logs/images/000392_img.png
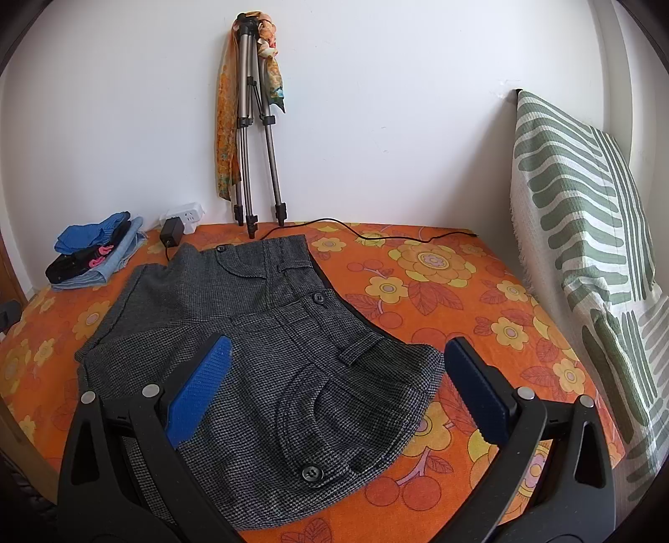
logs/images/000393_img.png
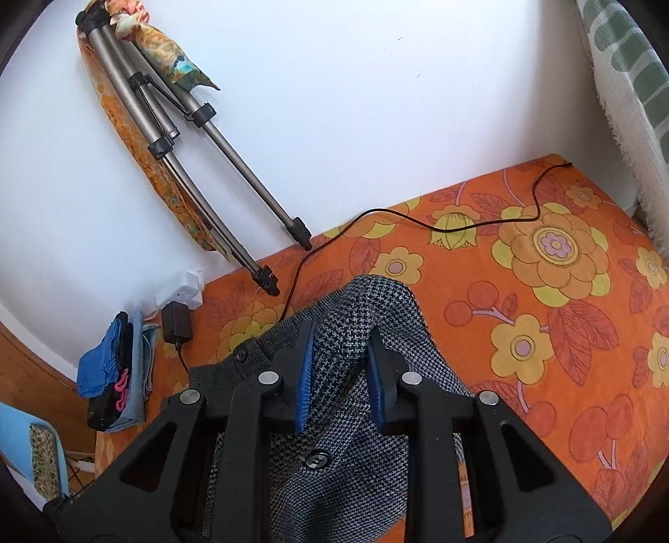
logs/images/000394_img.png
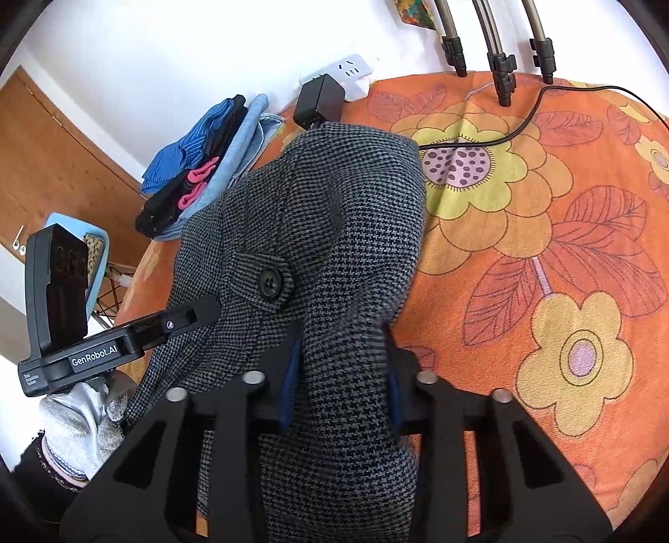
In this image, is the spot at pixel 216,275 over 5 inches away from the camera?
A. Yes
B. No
A
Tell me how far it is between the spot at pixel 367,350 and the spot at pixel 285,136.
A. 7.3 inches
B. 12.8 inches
B
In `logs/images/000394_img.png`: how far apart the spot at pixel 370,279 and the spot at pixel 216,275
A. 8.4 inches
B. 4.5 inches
B
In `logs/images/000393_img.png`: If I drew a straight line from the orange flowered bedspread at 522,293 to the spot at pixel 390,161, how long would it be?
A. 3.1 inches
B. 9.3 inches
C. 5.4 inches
B
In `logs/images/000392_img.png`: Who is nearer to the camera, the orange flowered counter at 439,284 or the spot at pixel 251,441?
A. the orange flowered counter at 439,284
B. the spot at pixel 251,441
B
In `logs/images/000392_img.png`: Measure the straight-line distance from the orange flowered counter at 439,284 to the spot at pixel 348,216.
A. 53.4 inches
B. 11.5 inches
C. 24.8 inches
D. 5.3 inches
B
